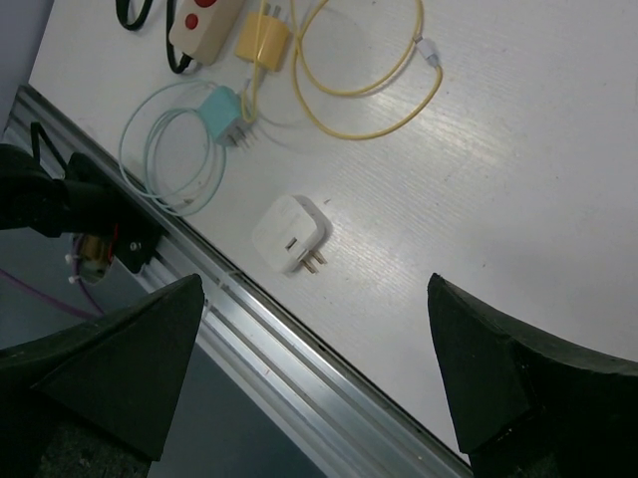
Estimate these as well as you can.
[request] Rotating the picture 90 degrees counterclockwise, which would sit farther left, the white charger or the teal plug at (220, 112)?
[reply] The teal plug
[request] Does a rightward nudge carry the teal plug at (220, 112) away from the centre or toward the centre of the image?
[reply] Toward the centre
